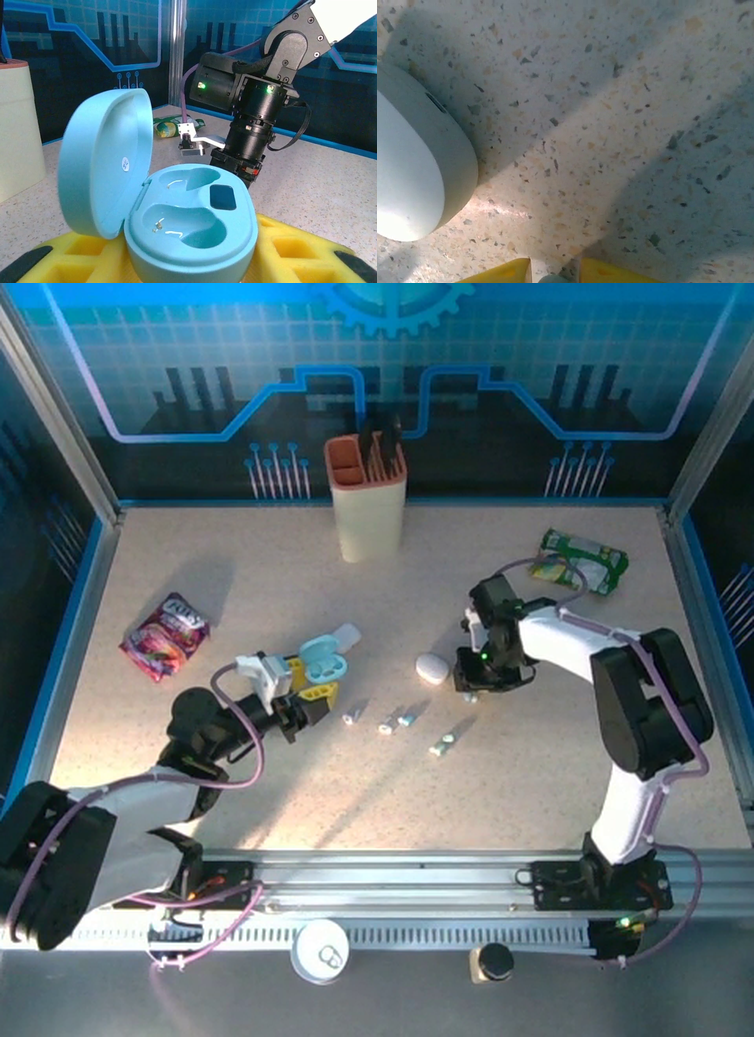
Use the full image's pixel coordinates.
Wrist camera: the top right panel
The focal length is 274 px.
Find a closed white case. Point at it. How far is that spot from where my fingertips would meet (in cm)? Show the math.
Where the fingertips would meet: at (555, 272), depth: about 9.3 cm
Closed white case: at (389, 175), depth: about 7.4 cm
Forward = object depth - fingertip depth = 7.4 - 9.3 = -1.9 cm
Right of the fingertips: about -4.5 cm
Down from the fingertips: about -3.3 cm
Distance = sqrt(forward^2 + right^2 + down^2) = sqrt((-1.9)^2 + (-4.5)^2 + (-3.3)^2) = 5.9 cm
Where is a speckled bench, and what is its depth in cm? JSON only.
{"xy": [606, 105], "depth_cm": 7.8}
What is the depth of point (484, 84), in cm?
8.7
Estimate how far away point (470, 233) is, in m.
0.107
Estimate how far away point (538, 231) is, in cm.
9.7
